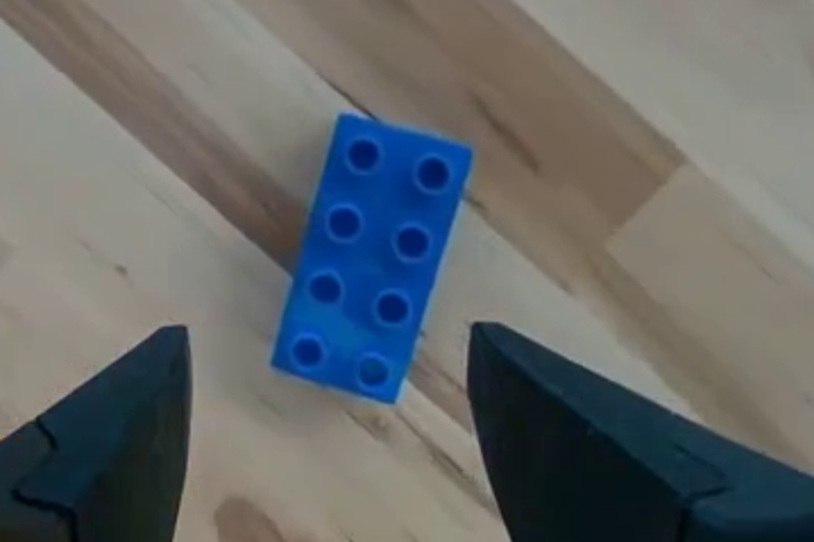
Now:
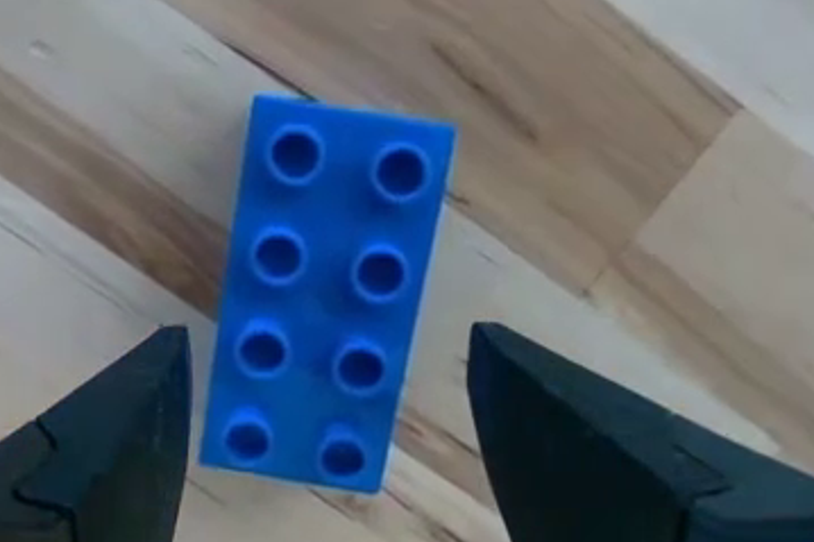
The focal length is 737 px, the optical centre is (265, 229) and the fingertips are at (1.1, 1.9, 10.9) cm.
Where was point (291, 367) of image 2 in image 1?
[344, 302]
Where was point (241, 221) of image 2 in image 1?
[321, 196]
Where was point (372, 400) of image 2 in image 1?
[398, 333]
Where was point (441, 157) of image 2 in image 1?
[461, 166]
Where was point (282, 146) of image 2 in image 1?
[355, 148]
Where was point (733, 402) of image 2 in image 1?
[667, 378]
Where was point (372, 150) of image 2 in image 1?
[415, 157]
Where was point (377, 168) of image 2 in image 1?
[417, 169]
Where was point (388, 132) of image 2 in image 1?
[426, 146]
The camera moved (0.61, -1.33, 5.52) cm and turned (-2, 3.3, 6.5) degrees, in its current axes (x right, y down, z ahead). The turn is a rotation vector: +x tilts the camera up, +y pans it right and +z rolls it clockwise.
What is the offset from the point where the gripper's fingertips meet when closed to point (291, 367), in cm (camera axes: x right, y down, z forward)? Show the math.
Same point in image 1: (344, 302)
Lens distortion: small
With the camera's turn undone = (344, 302) rotated by (2, -3.3, -6.5) degrees = (307, 269)
Shift in y = 269 - 367 = -98 px
Pixels from centre = 269 - 229 = 40 px
Depth = (focal length × move down - pixels from centre × move ahead) / shift = (737 × (-1.33) - 40 × 5.52) / (-98) = (-980.21 - 220.8) / (-98) = -1201.01 / (-98) = 12.3 cm
Right of the camera = (x - centre x) × depth / focal length = (291 - 265) × 12.3 / 737 = 0.4 cm
Down from the camera = (y - centre y) × depth / focal length = (367 - 229) × 12.3 / 737 = 2.3 cm
Offset = (right, down, depth) - fingertips = (0.4, 2.3, 12.3) - (1.1, 1.9, 10.9) = (-0.7, 0.4, 1.4) cm
Between the fingers? maybe
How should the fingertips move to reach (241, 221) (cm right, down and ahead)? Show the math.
Same point in image 1: (321, 196)
Lens distortion: small
With the camera's turn undone = (321, 196) rotated by (2, -3.3, -6.5) degrees = (273, 167)
Shift in y = 167 - 221 = -54 px
Pixels from centre = 167 - 229 = -62 px
Depth = (focal length × move down - pixels from centre × move ahead) / shift = (737 × (-1.33) - (-62) × 5.52) / (-54) = (-980.21 - (-342.24)) / (-54) = -637.97 / (-54) = 11.8 cm
Right of the camera = (x - centre x) × depth / focal length = (241 - 265) × 11.8 / 737 = -0.4 cm
Down from the camera = (y - centre y) × depth / focal length = (221 - 229) × 11.8 / 737 = -0.1 cm
Offset = (right, down, depth) - fingertips = (-0.4, -0.1, 11.8) - (1.1, 1.9, 10.9) = (-1.5, -2.0, 0.9) cm
Between the fingers? no
